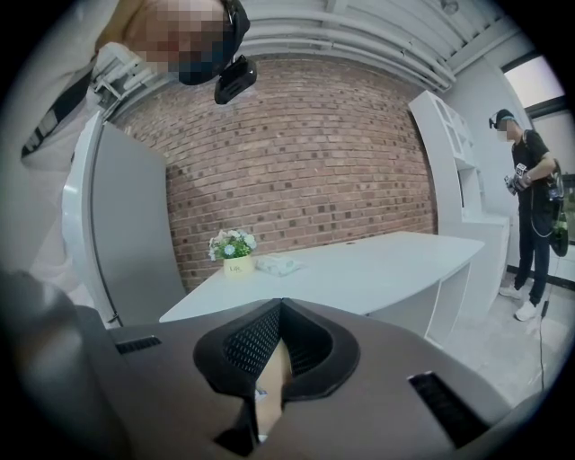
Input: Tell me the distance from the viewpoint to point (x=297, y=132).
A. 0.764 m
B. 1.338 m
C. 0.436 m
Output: A.
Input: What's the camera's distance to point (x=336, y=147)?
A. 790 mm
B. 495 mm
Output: A.
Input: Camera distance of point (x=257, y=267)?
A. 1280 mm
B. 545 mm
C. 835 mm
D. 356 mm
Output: B.
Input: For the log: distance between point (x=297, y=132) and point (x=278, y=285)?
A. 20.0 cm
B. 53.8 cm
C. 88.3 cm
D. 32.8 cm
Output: C.
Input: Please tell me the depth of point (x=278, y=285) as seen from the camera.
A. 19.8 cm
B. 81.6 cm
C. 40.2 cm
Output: C.
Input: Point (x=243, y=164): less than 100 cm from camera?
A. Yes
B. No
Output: A.
